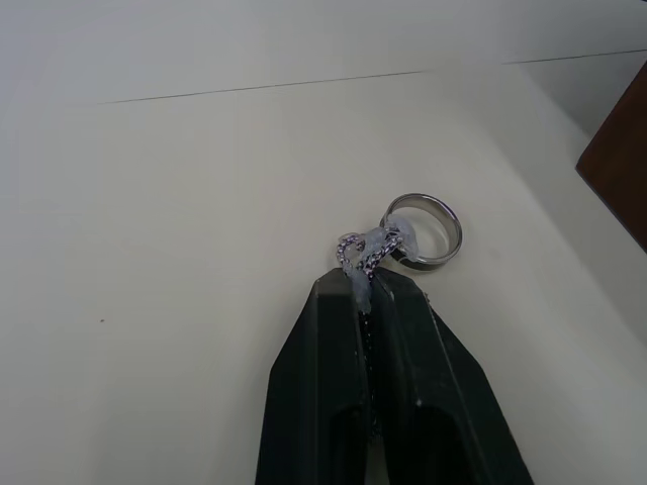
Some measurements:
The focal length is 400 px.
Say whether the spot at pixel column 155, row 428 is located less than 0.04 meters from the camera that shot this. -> no
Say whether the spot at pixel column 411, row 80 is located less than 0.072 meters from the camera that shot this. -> no
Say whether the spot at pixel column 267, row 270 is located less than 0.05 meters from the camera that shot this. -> no
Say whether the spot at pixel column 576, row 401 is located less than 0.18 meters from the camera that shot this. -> yes
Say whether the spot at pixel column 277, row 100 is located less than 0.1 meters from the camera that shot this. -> no
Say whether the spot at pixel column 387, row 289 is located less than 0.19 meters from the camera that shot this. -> yes
